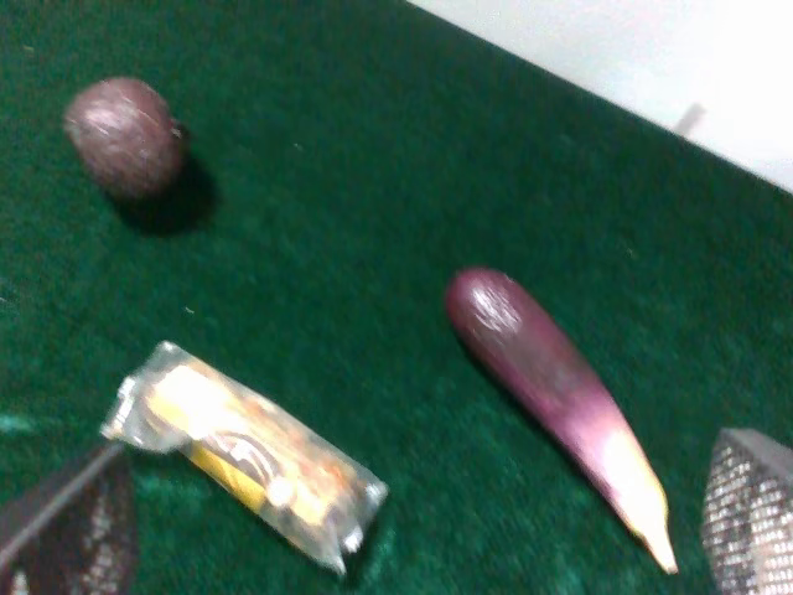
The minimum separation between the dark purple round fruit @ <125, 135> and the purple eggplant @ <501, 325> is 154 millimetres.
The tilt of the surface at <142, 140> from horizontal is 39°.
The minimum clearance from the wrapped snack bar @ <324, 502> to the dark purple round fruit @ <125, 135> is 75 millimetres.
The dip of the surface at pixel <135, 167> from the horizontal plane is 62°.
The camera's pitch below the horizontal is 66°.
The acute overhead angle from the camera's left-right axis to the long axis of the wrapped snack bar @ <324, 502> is 29°.
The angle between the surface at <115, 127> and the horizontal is 24°.
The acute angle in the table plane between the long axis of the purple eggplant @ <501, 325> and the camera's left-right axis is 49°.
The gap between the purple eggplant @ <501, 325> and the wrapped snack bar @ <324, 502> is 76 millimetres.
